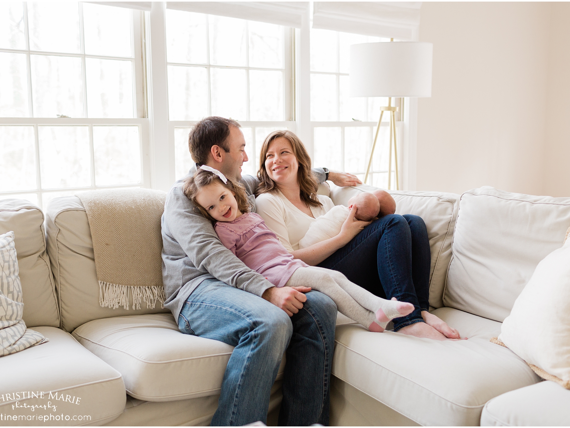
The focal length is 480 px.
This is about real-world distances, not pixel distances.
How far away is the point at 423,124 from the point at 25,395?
332cm

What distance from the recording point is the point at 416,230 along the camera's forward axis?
6.35 ft

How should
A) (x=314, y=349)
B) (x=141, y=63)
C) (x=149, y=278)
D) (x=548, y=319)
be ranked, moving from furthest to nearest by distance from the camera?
(x=141, y=63) → (x=149, y=278) → (x=314, y=349) → (x=548, y=319)

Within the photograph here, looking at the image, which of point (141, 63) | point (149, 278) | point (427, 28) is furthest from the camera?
point (427, 28)

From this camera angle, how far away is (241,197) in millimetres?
1952

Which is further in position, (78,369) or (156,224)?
(156,224)

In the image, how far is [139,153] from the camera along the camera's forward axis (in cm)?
278

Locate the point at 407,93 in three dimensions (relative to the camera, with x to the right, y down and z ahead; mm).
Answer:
(729, -714, 2839)

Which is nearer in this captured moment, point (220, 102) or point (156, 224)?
point (156, 224)

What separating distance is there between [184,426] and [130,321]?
49 cm

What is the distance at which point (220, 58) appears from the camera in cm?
298

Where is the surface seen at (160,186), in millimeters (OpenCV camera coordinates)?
(-734, -160, 2811)

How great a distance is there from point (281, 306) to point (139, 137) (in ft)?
5.24

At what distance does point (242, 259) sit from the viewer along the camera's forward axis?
1.85 meters

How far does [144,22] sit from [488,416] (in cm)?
252

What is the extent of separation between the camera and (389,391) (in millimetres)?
1433

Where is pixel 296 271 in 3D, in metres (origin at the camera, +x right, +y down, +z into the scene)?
(0.04, 0.21, 1.73)

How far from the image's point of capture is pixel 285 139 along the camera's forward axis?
225cm

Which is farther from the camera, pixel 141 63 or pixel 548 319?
pixel 141 63

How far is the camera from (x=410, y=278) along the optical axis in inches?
71.3

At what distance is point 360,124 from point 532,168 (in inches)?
83.5

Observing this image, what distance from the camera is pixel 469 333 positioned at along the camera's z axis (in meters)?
1.71

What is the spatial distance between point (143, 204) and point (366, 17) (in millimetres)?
2179
